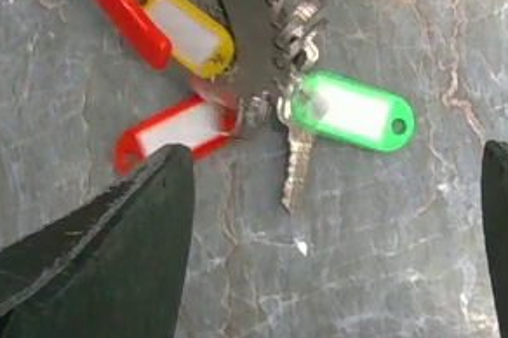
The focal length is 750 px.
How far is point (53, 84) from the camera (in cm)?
28.9
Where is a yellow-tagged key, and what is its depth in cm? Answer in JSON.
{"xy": [200, 39], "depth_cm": 28.5}
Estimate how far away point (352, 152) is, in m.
0.29
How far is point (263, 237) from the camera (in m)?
0.29
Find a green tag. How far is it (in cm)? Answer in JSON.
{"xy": [360, 115], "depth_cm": 28.4}
